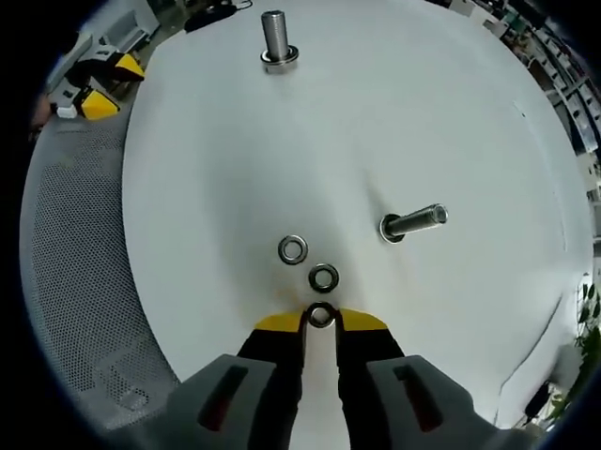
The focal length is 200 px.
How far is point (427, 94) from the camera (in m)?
0.148
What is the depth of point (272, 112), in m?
0.145
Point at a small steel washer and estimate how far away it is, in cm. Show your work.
Position in the image: (291, 239)
Opposite edges: (278, 250), (307, 250)
Size in pixels = 307 - 278 = 29 px
Real size: about 1.9 cm
Distance from the camera = focal length * real size / size in pixels = 200 * 1.9 / 29 = 13.1 cm
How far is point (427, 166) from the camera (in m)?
0.137
